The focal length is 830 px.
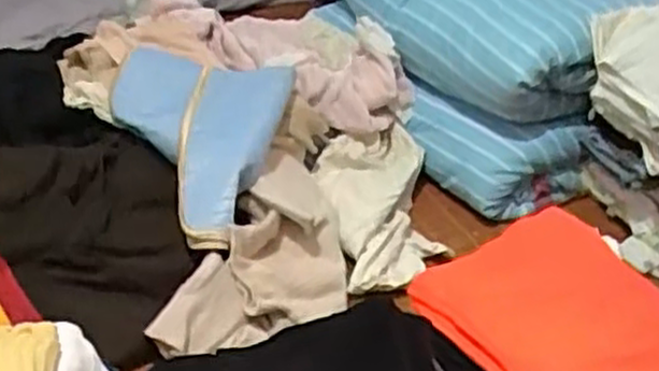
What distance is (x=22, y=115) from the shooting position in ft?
4.653

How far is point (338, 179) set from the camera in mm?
1426

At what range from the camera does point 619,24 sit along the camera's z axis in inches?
50.03

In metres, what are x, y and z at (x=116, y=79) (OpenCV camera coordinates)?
(-0.373, -0.186, 1.452)

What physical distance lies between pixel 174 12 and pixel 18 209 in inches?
19.26

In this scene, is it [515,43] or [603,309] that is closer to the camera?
[603,309]

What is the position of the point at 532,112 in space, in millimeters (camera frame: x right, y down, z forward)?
(326, -117, 1340)

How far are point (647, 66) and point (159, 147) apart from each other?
2.437ft

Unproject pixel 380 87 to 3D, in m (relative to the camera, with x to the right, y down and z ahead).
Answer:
(0.087, -0.169, 1.445)

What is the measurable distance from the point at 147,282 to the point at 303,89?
0.446m

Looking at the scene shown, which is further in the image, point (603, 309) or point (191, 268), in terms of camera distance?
point (191, 268)

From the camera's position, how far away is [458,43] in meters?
1.376

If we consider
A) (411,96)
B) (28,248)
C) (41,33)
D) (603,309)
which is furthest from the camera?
(41,33)

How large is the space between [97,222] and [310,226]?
1.072 feet

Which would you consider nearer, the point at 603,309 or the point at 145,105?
the point at 603,309

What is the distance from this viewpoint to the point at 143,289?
1.160 metres

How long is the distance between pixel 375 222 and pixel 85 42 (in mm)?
614

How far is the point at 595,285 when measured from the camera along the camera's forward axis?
0.878m

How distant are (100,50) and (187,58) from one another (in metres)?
0.151

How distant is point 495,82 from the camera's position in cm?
131.8

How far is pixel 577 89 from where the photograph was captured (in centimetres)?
132.6

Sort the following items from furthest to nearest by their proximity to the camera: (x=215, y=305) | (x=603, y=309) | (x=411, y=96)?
(x=411, y=96), (x=215, y=305), (x=603, y=309)

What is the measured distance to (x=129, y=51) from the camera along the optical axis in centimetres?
146.4
